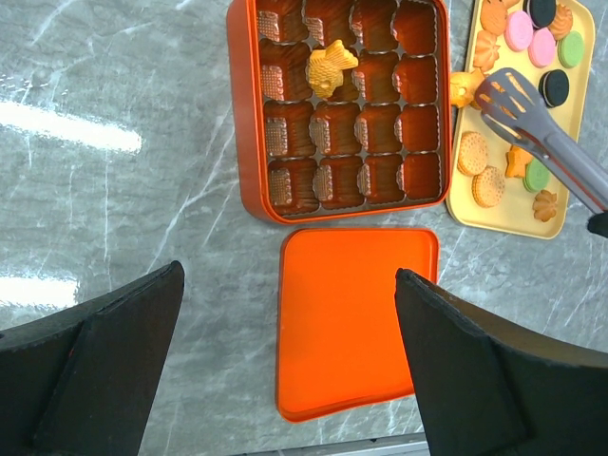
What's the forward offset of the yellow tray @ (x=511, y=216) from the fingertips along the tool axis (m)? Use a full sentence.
The gripper's remaining advance to be level with the yellow tray is 0.236m.
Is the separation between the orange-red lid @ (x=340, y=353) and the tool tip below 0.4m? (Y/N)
Y
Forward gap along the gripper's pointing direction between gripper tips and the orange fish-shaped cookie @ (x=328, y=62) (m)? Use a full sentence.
The along-axis distance from the fingertips to the orange fish-shaped cookie @ (x=328, y=62) works out to 0.206m.
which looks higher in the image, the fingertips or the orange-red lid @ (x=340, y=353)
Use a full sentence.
In the image, the fingertips appear higher than the orange-red lid @ (x=340, y=353).
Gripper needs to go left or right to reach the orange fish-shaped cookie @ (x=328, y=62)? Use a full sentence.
Horizontally, the orange fish-shaped cookie @ (x=328, y=62) is offset from the gripper to the right.
